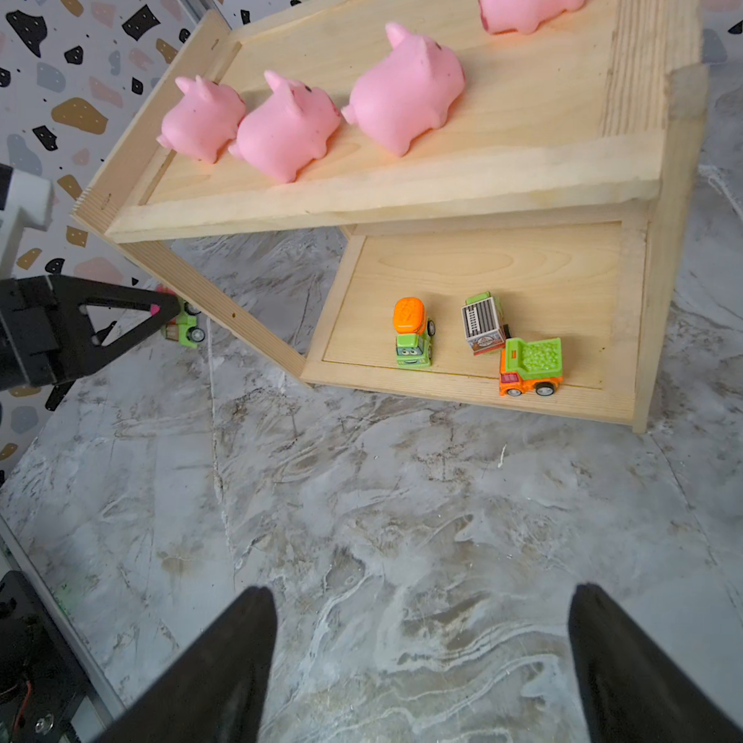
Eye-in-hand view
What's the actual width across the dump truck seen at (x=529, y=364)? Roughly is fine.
Around 4 centimeters across.
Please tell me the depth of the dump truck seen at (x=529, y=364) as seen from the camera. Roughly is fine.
About 29 centimeters.
